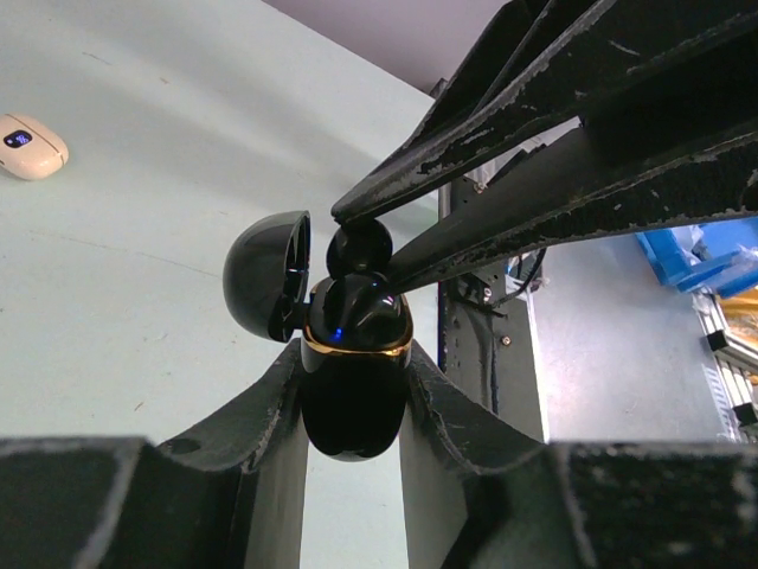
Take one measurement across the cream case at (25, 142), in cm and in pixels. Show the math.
Real size ≈ 4.3 cm
Edges: (5, 168), (40, 124)
Apparent size = √((40 - 5)² + (168 - 124)²) = 56 px
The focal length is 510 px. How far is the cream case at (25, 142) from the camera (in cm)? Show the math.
Distance from the camera = focal length × real size / apparent size = 510 × 4.3 / 56 = 39.2 cm
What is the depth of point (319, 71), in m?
0.642
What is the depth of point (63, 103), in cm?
43.0
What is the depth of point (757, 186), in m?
0.089
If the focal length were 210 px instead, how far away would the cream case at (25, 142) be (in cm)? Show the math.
Distance from the camera = focal length × real size / apparent size = 210 × 4.3 / 56 = 16.1 cm
